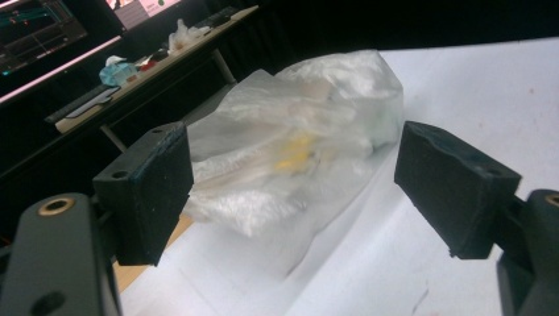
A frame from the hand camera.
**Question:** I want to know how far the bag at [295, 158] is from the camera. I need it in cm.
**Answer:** about 31.2 centimetres

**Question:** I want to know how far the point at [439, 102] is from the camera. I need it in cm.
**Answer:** about 38.3 centimetres

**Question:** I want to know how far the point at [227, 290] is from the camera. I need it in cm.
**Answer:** about 29.3 centimetres

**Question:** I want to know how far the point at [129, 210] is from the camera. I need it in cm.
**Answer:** about 7.1 centimetres

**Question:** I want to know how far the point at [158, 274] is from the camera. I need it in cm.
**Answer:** about 35.0 centimetres

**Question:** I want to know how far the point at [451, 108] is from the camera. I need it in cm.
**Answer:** about 36.4 centimetres

